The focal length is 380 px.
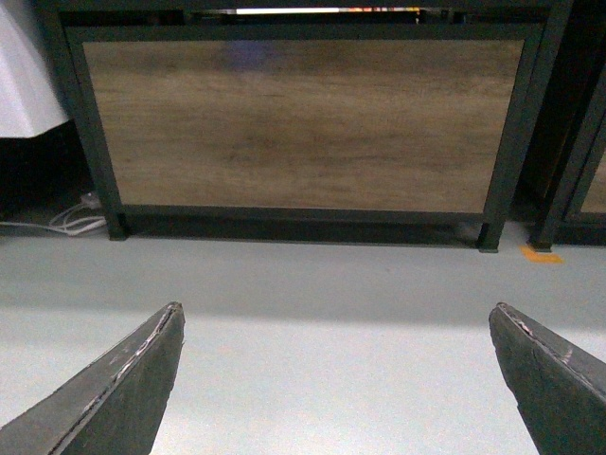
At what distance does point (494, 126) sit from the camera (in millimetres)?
869

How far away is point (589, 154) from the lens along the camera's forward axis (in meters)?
0.910

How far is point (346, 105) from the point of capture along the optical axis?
2.817ft

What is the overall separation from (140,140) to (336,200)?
51.9 centimetres

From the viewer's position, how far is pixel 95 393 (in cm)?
6.7

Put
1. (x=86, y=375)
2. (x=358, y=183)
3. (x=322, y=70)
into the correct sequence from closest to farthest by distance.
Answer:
1. (x=86, y=375)
2. (x=322, y=70)
3. (x=358, y=183)

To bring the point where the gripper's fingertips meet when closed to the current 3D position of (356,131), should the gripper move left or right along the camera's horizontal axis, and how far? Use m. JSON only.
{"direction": "right", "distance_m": 0.120}

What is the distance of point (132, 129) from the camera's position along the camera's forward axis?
36.70 inches

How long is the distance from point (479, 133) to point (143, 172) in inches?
33.20

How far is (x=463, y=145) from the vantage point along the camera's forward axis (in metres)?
0.899

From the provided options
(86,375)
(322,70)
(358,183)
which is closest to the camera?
(86,375)

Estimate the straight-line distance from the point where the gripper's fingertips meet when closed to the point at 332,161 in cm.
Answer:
86.4

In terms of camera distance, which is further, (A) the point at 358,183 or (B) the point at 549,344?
(A) the point at 358,183

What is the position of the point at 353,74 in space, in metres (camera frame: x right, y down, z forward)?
(0.111, -0.345, 0.822)

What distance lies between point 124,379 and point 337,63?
2.787 feet

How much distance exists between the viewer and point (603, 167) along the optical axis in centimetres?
94.3

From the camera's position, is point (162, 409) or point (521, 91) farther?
point (521, 91)

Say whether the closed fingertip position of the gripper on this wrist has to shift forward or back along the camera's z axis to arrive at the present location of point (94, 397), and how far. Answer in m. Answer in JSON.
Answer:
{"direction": "back", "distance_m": 0.034}

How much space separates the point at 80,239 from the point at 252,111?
26.25 inches

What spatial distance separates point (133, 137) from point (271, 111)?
0.358 metres

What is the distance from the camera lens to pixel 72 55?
33.45 inches

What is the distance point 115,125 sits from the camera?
931 millimetres

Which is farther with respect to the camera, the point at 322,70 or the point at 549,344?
the point at 322,70

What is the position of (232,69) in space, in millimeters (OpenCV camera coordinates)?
(-158, -365, 843)

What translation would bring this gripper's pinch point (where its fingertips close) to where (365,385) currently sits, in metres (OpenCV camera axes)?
(0.106, 0.253, 0.577)

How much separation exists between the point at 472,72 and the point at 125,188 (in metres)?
0.906

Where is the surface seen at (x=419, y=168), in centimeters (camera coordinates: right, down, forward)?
(28.9, -15.8, 93.1)
